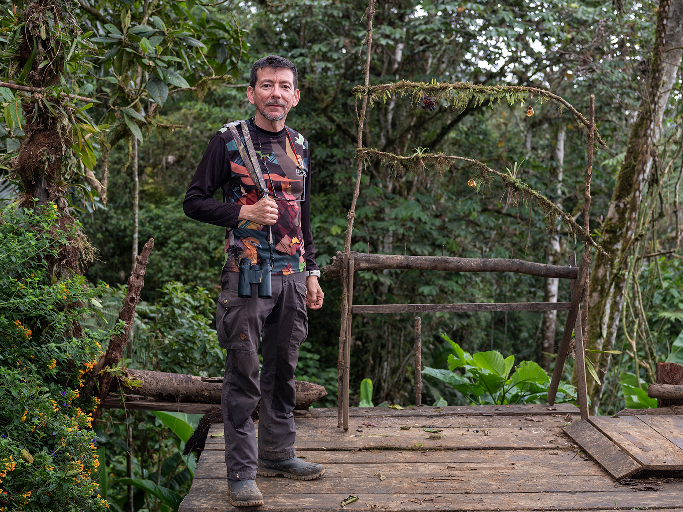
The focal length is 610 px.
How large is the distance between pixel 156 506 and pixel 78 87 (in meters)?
2.81

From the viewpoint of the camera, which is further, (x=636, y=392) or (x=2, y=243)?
(x=636, y=392)

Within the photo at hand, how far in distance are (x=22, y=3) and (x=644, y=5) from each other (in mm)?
8315

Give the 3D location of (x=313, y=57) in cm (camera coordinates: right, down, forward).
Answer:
(-38, -270, 829)

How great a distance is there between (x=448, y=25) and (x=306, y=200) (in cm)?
529

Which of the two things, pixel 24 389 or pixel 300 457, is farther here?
pixel 300 457

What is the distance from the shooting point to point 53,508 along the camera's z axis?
104 inches

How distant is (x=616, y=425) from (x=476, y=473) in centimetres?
105

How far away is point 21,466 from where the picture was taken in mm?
2515

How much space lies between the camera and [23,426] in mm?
2600

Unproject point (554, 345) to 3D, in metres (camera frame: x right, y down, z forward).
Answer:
(3.71, 1.56, 10.45)

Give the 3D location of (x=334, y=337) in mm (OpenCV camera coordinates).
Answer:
(-107, 1337, 9834)

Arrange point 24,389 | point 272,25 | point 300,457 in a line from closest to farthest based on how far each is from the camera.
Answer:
point 24,389 → point 300,457 → point 272,25

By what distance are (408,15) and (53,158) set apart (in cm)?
606

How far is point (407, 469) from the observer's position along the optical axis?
3.04m

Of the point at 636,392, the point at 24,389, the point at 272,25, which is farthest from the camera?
the point at 272,25

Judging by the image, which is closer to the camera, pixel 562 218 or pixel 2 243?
pixel 2 243

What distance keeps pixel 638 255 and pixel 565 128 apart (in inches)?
214

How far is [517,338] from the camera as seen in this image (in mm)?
12086

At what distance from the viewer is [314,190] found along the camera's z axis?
935 centimetres

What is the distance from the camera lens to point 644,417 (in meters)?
3.68

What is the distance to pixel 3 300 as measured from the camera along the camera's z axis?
2.78 metres

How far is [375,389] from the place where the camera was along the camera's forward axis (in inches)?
354
